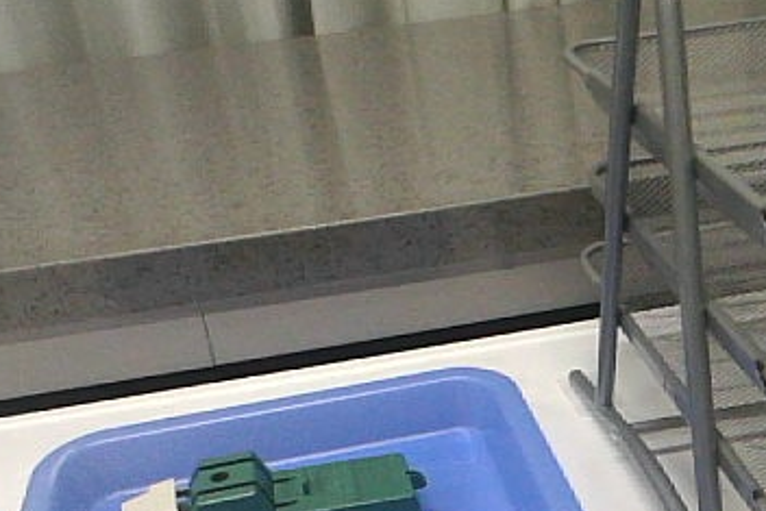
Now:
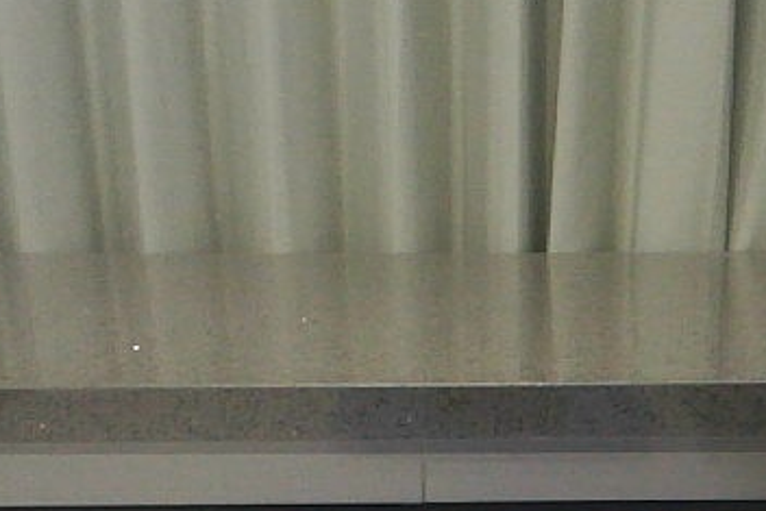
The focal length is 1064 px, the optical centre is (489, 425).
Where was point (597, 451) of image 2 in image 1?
[387, 286]
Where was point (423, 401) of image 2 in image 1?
[189, 261]
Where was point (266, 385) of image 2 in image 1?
[7, 269]
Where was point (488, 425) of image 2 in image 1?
[267, 276]
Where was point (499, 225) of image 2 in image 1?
[256, 7]
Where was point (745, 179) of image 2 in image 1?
out of view
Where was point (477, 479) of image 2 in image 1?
[266, 333]
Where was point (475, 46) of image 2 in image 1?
out of view
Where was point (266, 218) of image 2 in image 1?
out of view
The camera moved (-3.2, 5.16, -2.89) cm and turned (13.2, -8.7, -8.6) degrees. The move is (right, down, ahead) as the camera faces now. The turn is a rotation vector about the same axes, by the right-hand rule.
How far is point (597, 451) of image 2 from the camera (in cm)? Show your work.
Same point in image 1: (387, 286)
Lens distortion: small
With the camera's turn undone = (387, 286) rotated by (-13.2, 8.7, 8.6) degrees = (553, 530)
Shift in y = 530 − 451 = 79 px
Pixels from centre = 530 − 425 = 105 px
Depth = (focal length × move down − pixels from centre × move ahead) / shift = (1064 × 5.16 − 105 × (-2.89)) / 79 = (5490.24 − (-303.45)) / 79 = 5793.69 / 79 = 73.3 cm
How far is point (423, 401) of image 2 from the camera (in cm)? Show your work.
Same point in image 1: (189, 261)
Lens distortion: small
With the camera's turn undone = (189, 261) rotated by (-13.2, 8.7, 8.6) degrees = (369, 479)
Shift in y = 479 − 401 = 78 px
Pixels from centre = 479 − 425 = 54 px
Depth = (focal length × move down − pixels from centre × move ahead) / shift = (1064 × 5.16 − 54 × (-2.89)) / 78 = (5490.24 − (-156.06)) / 78 = 5646.3 / 78 = 72.4 cm
